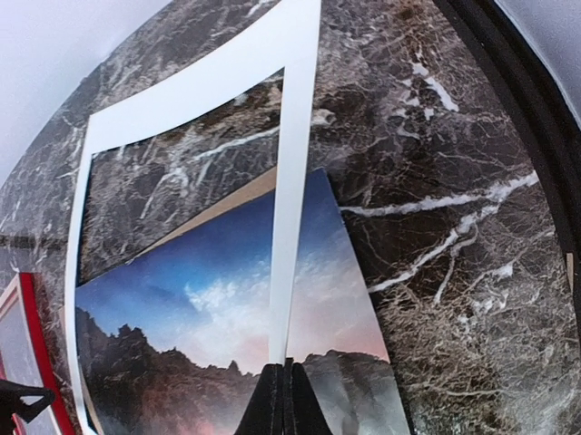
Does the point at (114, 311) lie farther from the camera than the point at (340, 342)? yes
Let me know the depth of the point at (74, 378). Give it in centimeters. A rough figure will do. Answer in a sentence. The distance between the camera and the point at (74, 378) comes out to 26 cm.
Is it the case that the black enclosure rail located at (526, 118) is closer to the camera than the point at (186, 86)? yes
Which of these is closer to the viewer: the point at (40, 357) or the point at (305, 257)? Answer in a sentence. Between the point at (40, 357) and the point at (305, 257), the one more in the foreground is the point at (305, 257).
